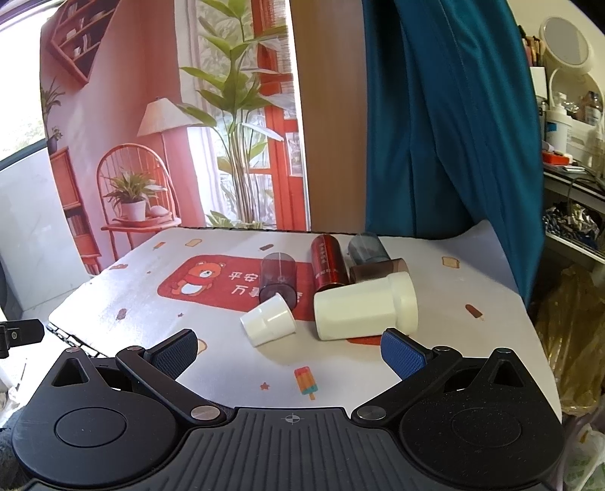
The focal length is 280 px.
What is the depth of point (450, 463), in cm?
3.7
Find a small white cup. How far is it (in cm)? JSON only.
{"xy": [269, 321], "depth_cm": 38.7}
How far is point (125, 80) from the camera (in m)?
0.756
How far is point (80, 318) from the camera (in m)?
0.474
